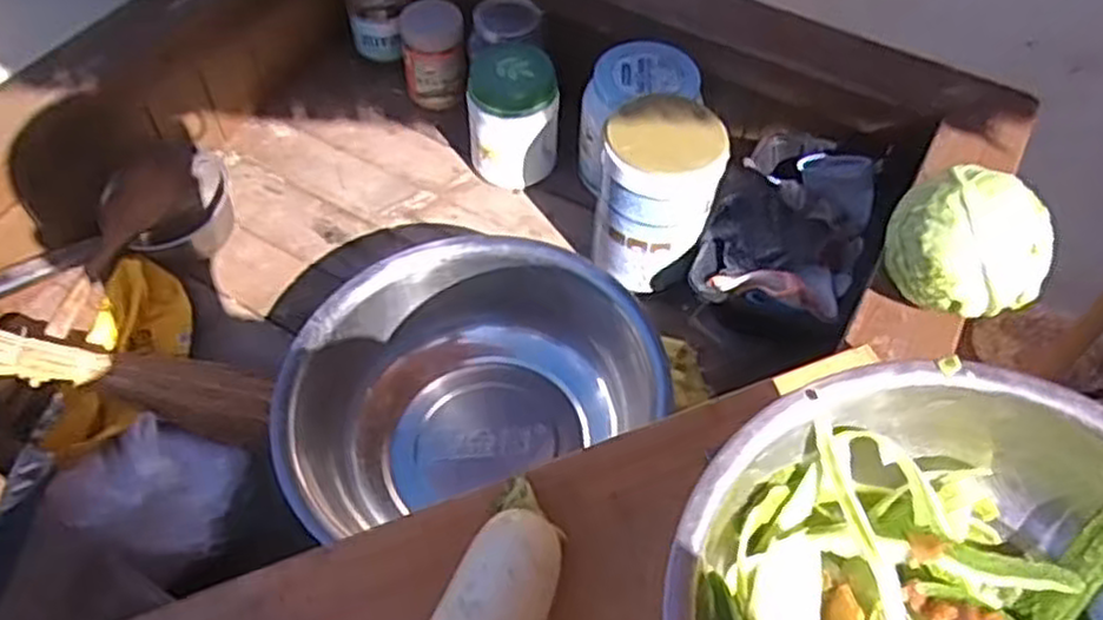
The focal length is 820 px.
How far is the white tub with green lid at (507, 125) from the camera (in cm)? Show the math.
Endpoints: (512, 42), (512, 190)
True size ~ 17.7 cm
Size in pixels = 190 - 42 = 148 px
Distance = focal length * true size / size in pixels = 820 * 17.7 / 148 = 98.1 cm
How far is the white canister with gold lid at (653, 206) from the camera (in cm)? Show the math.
Endpoints: (665, 93), (645, 294)
True size ~ 21.3 cm
Size in pixels = sqrt((665 - 645)**2 + (294 - 93)**2) = 202 px
Distance = focal length * true size / size in pixels = 820 * 21.3 / 202 = 86.5 cm
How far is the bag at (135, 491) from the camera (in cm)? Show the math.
Endpoints: (53, 479), (217, 543)
True size ~ 15.7 cm
Size in pixels = sqrt((217 - 53)**2 + (543 - 479)**2) = 176 px
Distance = focal length * true size / size in pixels = 820 * 15.7 / 176 = 73.1 cm
